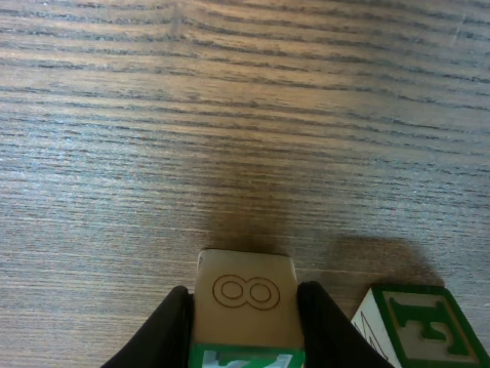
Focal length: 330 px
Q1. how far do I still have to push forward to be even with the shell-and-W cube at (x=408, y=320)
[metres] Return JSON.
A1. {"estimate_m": 0.005}

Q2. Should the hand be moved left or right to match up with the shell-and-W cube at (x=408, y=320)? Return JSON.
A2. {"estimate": "right"}

